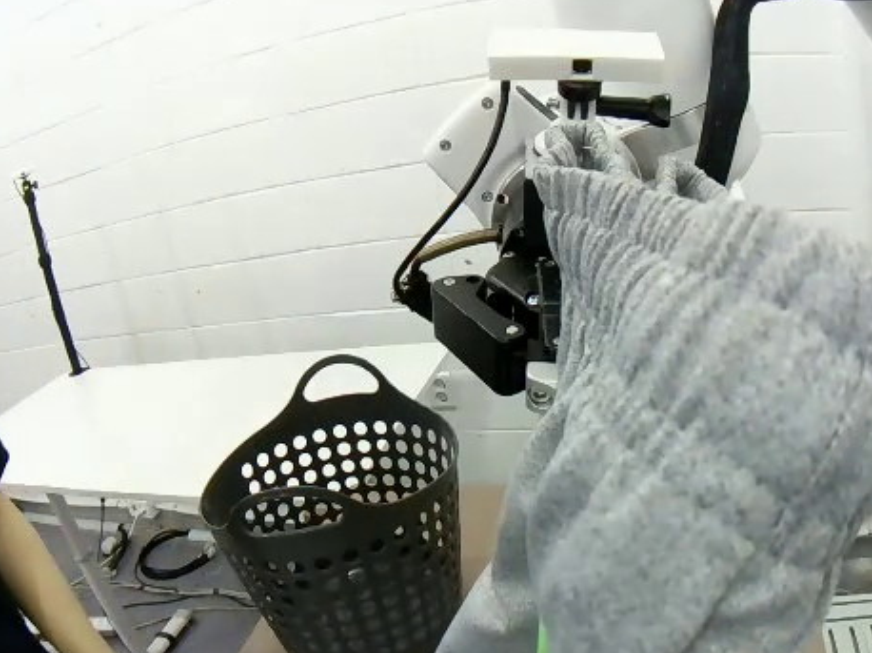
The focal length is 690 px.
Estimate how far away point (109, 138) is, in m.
1.78
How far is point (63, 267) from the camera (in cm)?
200.7
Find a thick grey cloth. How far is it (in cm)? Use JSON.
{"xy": [753, 368], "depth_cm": 6.7}
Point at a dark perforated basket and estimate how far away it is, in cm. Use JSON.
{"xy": [372, 539], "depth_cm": 52.8}
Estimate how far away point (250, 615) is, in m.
2.00
